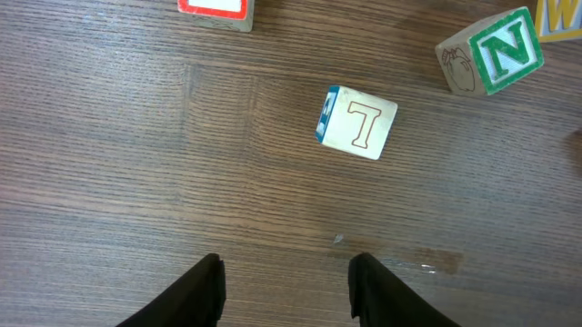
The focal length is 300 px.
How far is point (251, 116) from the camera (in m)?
0.170
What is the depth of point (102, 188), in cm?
17.7
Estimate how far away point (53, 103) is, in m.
0.163
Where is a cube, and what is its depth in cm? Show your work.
Location: (356, 118)
Opposite edges: (346, 151), (364, 94)
Size in pixels = sqrt((364 - 346)^2 + (151 - 94)^2) = 60 px
True size: about 2.9 cm
Distance from the camera = focal length * true size / size in pixels = 300 * 2.9 / 60 = 14.5 cm
